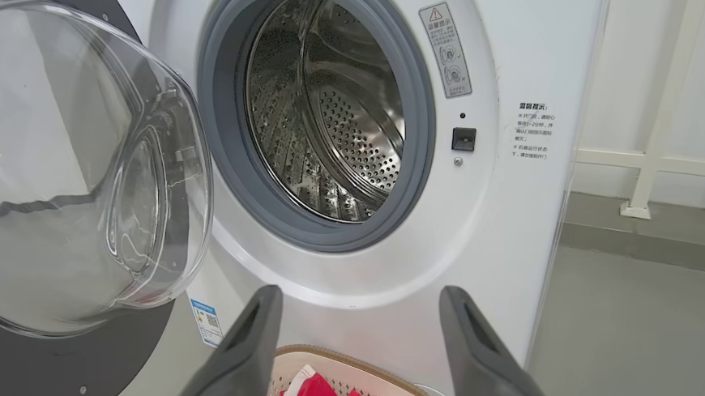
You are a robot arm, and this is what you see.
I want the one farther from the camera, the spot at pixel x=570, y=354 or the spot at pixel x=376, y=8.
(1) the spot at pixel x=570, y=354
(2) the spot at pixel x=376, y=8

1

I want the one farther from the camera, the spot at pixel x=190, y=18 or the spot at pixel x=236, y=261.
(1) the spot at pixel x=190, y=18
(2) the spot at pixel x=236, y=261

2

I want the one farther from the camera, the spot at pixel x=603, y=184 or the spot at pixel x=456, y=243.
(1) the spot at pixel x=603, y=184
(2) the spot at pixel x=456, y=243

1

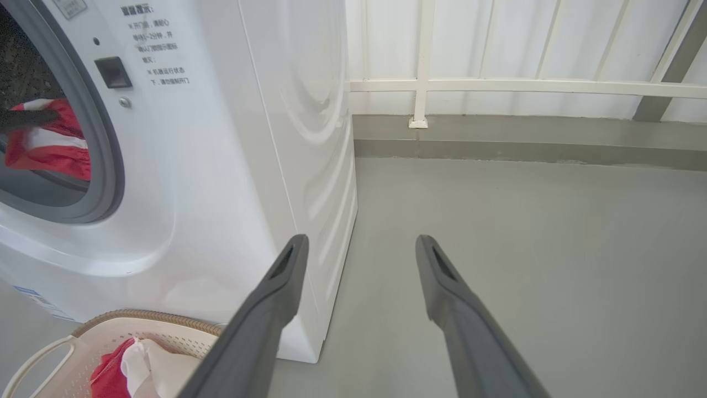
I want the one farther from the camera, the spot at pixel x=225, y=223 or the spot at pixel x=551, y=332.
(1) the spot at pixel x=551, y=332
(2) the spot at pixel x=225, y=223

1

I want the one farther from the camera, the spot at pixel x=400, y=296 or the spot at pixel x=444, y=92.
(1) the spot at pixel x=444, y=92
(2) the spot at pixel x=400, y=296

1

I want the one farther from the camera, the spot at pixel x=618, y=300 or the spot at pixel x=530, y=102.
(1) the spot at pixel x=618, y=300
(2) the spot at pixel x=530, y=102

2

